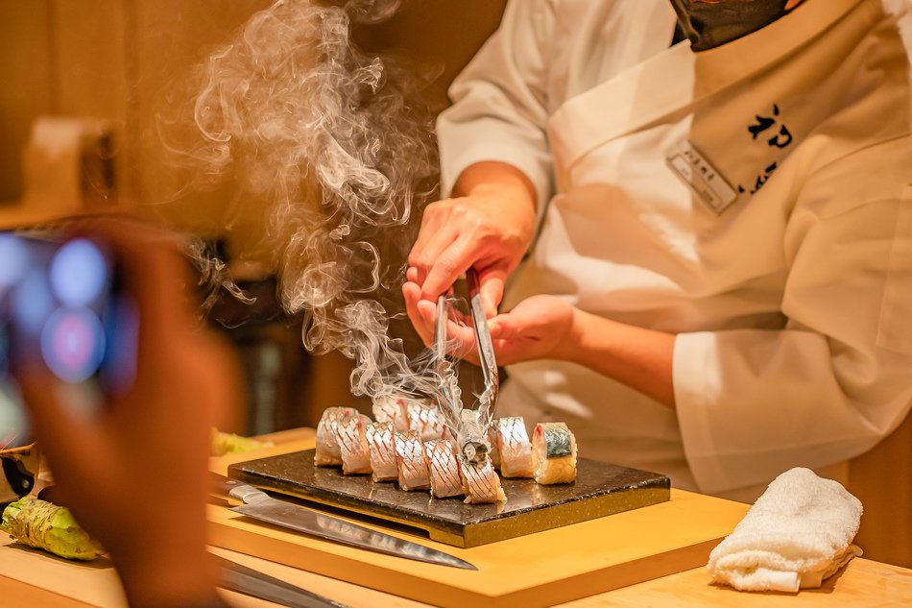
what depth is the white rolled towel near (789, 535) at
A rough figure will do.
106 cm.

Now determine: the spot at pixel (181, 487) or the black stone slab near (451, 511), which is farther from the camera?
The black stone slab near (451, 511).

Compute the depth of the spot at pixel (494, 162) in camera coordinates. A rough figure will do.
162 cm.

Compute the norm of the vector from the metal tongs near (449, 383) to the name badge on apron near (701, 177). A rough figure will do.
35 cm.

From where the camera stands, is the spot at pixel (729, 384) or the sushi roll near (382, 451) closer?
The sushi roll near (382, 451).

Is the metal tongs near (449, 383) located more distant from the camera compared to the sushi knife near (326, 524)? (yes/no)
Yes.

